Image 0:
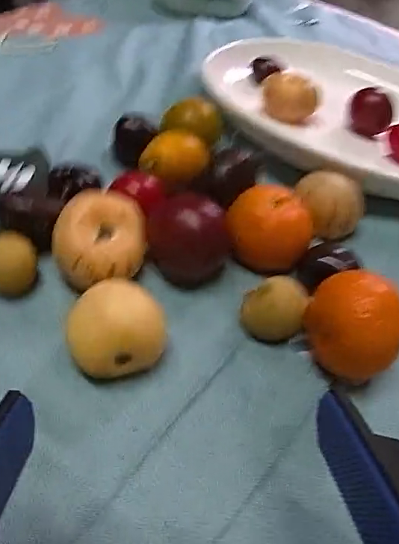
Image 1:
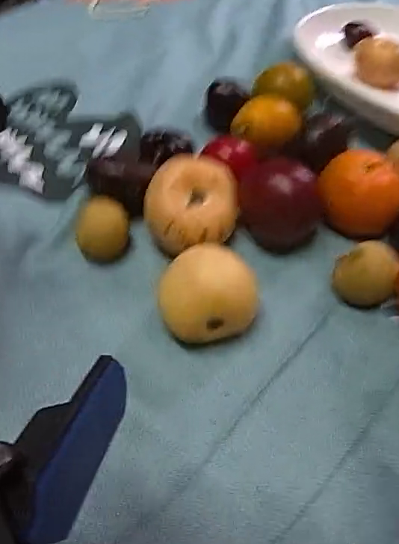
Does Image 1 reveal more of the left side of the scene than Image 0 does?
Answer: yes
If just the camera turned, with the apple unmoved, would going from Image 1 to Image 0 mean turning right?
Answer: yes
